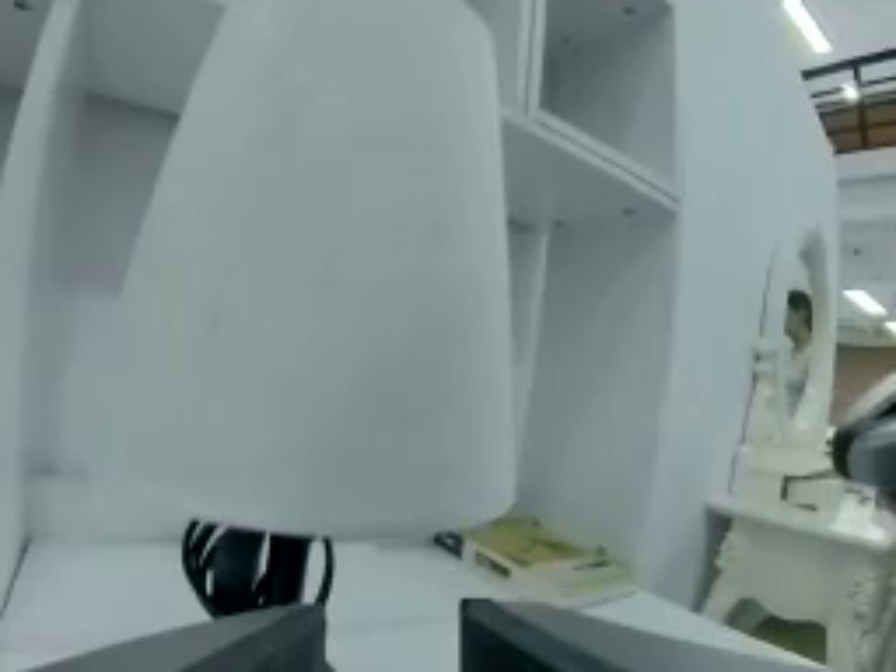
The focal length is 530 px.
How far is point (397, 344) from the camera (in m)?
0.133
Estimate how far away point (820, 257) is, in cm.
150.9
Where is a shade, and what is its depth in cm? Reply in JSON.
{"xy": [327, 250], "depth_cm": 12.9}
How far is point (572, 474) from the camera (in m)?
0.757
